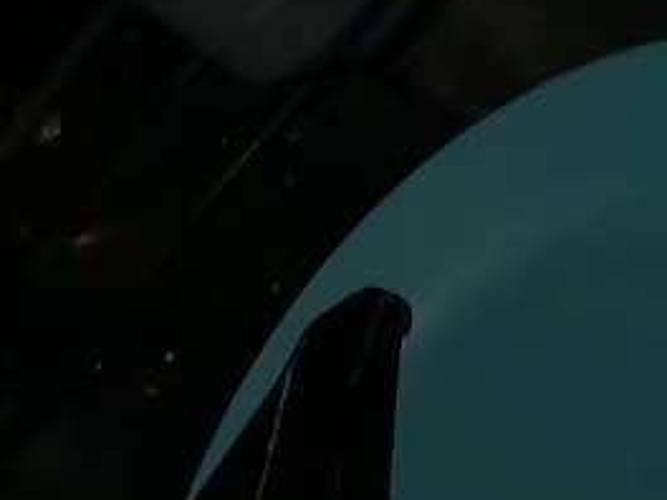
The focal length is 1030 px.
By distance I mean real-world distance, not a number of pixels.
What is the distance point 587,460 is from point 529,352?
3.6 cm

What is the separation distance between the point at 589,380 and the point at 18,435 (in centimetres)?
30.6

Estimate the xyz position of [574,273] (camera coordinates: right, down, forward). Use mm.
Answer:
(53, 5, 221)

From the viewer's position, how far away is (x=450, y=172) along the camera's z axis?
0.260 meters

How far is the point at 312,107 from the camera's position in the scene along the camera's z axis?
1.322ft

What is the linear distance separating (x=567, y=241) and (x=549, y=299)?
1.4 centimetres

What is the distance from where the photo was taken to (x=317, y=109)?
0.399 meters

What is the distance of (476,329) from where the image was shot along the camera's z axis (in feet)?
0.785

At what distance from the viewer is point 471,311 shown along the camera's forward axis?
0.243 meters

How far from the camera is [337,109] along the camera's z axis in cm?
38.7

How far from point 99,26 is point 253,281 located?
0.220 m

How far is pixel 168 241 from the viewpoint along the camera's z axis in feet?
1.445

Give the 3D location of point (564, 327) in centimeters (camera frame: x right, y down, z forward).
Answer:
(4.9, 1.6, 21.6)

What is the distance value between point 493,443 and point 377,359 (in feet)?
0.431

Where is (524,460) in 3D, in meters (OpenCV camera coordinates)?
(0.038, 0.042, 0.204)

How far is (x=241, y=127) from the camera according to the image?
1.468 ft

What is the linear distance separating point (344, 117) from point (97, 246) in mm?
174

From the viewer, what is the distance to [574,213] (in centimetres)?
22.7
